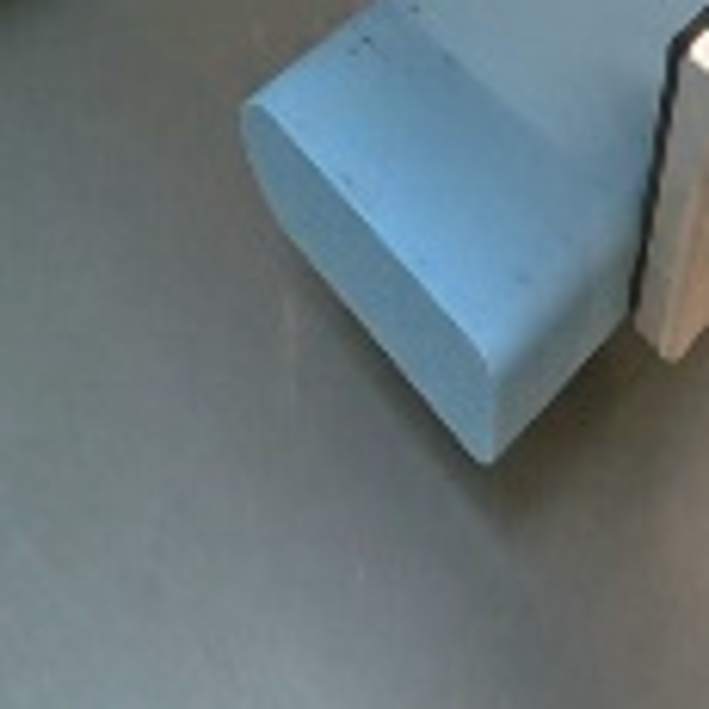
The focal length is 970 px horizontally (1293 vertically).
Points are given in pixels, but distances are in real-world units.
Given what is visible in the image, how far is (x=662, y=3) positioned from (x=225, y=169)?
3.25 inches

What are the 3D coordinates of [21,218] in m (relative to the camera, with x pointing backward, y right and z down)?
(-0.182, -0.060, -0.018)

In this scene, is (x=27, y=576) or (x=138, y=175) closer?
(x=27, y=576)

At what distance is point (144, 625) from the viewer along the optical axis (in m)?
0.146

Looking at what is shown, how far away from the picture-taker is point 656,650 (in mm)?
135

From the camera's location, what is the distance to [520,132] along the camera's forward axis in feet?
0.440

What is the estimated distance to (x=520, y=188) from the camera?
0.425ft

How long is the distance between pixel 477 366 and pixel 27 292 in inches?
3.53

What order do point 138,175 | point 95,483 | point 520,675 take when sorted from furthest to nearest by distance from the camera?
point 138,175
point 95,483
point 520,675

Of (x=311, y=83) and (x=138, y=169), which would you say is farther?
(x=138, y=169)

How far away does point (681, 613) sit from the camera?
0.137 meters

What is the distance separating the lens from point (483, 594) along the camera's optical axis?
142 mm

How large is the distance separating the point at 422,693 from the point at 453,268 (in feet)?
0.151

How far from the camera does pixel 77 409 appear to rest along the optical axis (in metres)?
0.163

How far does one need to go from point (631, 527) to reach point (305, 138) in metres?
0.065

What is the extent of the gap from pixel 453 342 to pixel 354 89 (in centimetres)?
3.4

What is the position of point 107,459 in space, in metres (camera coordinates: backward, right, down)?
(-0.158, -0.038, 0.012)

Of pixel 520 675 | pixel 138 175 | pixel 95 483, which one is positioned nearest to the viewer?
pixel 520 675

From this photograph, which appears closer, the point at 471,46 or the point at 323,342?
the point at 471,46

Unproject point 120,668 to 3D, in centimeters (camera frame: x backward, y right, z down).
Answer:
(-14.3, -3.3, 3.4)

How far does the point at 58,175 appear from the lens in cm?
18.6

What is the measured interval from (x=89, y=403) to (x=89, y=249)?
0.025 metres

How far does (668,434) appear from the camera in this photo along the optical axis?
150 millimetres
